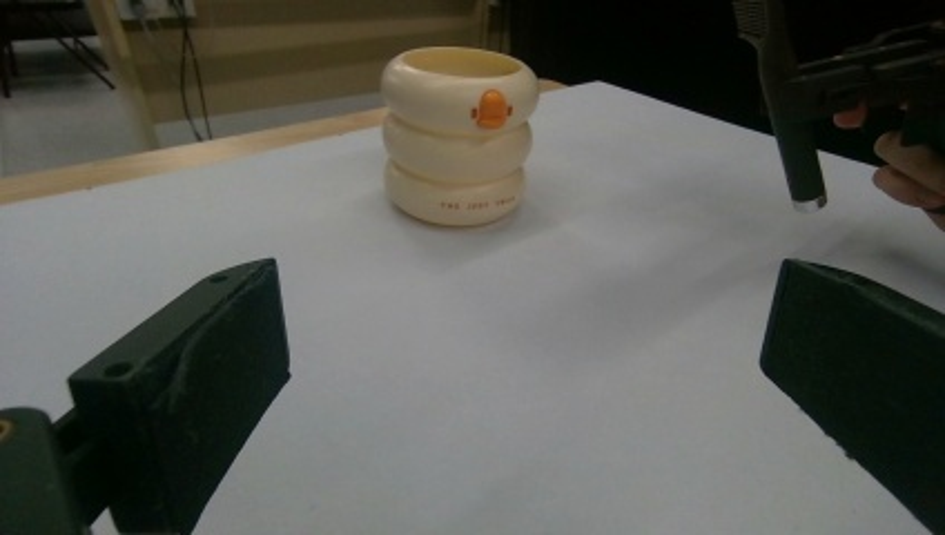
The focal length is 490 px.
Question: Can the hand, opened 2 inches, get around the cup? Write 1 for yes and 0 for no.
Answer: 0

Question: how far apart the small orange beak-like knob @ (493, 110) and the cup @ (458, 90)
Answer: around 0.9 inches

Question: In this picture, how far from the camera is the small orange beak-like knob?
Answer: around 11.1 inches

